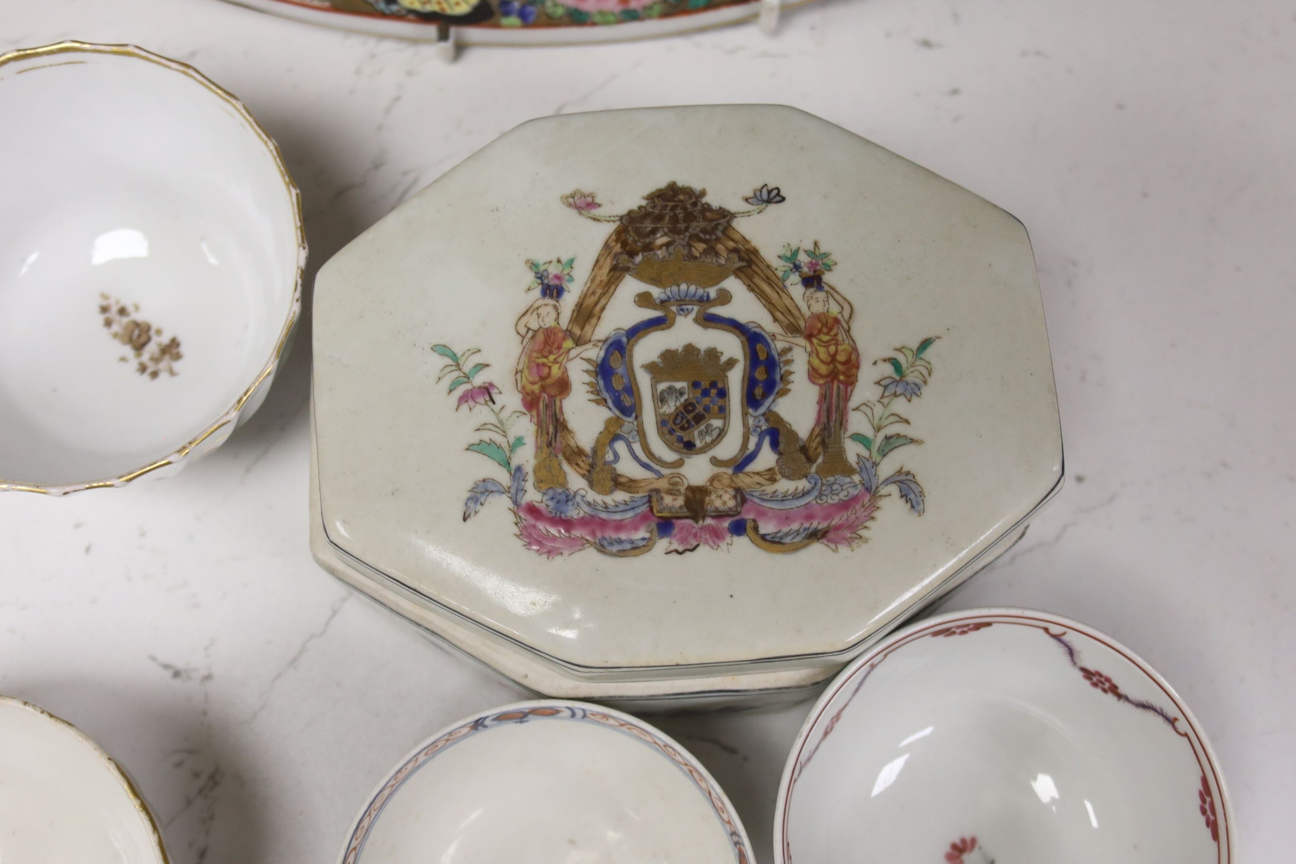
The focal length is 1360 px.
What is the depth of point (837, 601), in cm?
24.8
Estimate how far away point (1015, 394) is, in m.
0.259
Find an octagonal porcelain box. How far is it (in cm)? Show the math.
Position in the image: (681, 402)
Edges: (318, 438), (1049, 360)
Span in the image = √((1049 − 318)² + (438 − 360)²) = 735 px
True span ≈ 14.1 cm
Distance from the camera = focal length × true span ÷ span in the image = 1360 × 14.1 ÷ 735 = 26.1 cm
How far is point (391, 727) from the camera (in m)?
0.289
